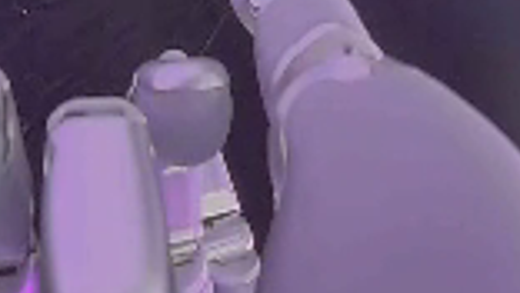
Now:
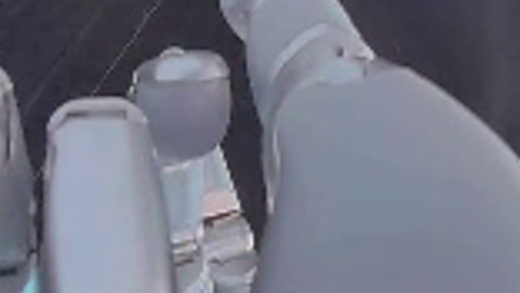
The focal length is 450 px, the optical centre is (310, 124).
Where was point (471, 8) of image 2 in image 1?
[492, 56]
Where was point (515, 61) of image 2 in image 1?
out of view
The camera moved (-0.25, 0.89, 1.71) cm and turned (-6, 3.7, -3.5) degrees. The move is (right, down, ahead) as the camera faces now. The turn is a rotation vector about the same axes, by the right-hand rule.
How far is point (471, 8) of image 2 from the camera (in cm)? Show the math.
Match in image 1: (492, 56)
Lens distortion: too large to triangulate
Estimated depth: about 109.3 cm
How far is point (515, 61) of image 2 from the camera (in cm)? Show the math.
Match in image 1: out of view, so can't triangulate
Estimated depth: about 116.5 cm
